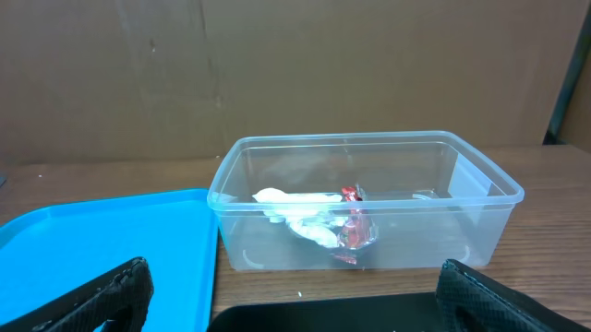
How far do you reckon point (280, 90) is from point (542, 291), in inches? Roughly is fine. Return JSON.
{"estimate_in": 19}
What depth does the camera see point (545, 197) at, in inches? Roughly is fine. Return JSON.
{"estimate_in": 17}
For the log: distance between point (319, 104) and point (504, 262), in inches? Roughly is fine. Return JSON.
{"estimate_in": 15}
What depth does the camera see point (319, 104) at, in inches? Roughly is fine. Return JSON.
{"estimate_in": 23}
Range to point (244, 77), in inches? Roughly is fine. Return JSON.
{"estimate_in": 22}
